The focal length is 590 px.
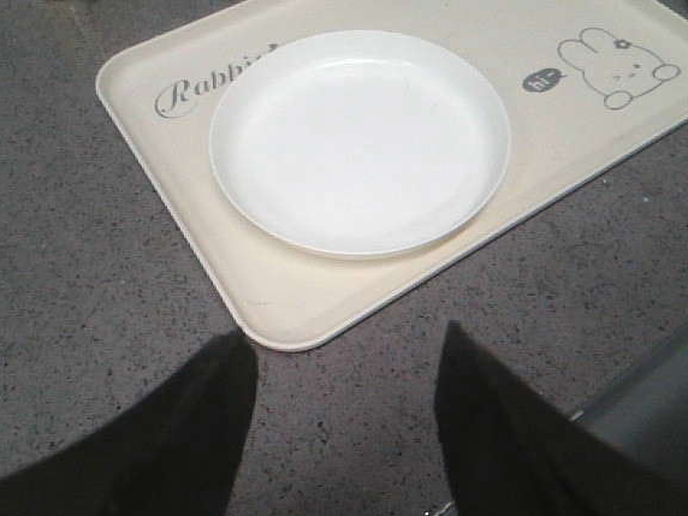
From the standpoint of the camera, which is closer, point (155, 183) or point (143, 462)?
point (143, 462)

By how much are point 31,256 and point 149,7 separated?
22.9cm

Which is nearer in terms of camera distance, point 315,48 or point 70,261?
point 70,261

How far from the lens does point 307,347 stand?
0.30 metres

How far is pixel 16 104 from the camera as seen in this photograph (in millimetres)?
409

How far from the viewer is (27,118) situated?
15.80 inches

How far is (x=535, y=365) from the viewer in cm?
29.5

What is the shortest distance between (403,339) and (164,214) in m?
0.16

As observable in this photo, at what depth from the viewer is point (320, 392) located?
0.29 metres

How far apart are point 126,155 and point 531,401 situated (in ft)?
1.13

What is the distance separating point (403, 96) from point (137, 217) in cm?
18.8

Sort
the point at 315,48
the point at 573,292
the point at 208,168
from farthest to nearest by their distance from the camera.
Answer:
the point at 315,48 > the point at 208,168 > the point at 573,292

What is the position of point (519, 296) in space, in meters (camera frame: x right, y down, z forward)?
(0.093, 0.020, 0.315)

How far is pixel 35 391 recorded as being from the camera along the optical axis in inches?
11.77

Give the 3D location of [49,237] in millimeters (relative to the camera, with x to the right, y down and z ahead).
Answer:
(-172, -12, 348)

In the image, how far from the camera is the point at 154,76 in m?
0.41

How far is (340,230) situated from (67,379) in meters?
0.16

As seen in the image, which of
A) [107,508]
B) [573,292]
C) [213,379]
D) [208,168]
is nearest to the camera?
[107,508]

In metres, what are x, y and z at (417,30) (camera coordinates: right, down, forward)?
(0.054, -0.167, 0.430)

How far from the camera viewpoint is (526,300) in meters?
0.31

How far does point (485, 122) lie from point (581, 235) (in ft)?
0.32

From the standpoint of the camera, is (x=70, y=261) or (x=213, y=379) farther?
(x=70, y=261)

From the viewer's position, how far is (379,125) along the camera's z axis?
0.38 meters
